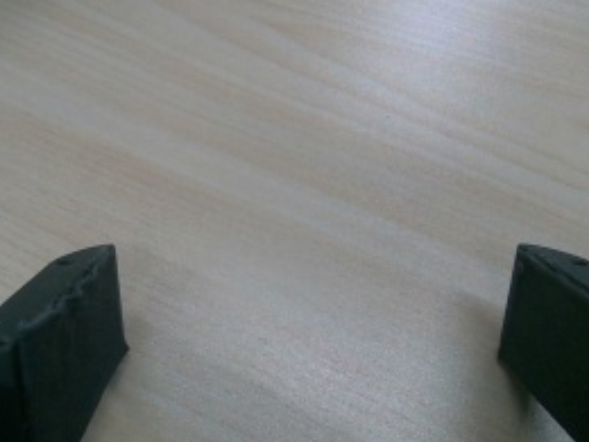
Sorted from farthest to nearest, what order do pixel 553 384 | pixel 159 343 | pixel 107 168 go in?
pixel 107 168, pixel 159 343, pixel 553 384

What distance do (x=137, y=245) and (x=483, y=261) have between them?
0.262 feet

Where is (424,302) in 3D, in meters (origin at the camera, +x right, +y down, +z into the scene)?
(0.028, 0.018, 0.109)

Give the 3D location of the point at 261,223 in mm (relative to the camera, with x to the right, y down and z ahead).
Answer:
(-8, 1, 117)

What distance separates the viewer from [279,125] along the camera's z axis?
13.2 centimetres

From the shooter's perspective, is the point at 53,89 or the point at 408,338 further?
the point at 53,89

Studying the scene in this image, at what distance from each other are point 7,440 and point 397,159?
0.337ft

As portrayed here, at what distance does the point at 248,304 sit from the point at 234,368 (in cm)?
1.4

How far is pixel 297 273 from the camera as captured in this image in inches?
4.39

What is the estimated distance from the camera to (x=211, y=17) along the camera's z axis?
15.3cm

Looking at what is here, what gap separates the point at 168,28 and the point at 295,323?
3.93 inches

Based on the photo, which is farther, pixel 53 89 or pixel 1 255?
pixel 53 89

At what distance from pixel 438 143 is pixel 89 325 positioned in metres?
0.097

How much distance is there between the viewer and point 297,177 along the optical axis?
12.4 centimetres

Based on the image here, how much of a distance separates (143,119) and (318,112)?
0.047 m

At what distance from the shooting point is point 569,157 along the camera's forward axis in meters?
0.131

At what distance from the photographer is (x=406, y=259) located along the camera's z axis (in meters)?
0.114

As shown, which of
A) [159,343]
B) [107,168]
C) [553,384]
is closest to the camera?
[553,384]

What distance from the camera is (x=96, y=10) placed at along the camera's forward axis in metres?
0.153

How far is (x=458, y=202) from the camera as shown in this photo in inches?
4.83

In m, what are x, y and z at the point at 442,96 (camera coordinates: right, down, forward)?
(0.041, -0.034, 0.140)

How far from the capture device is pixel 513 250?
0.117m
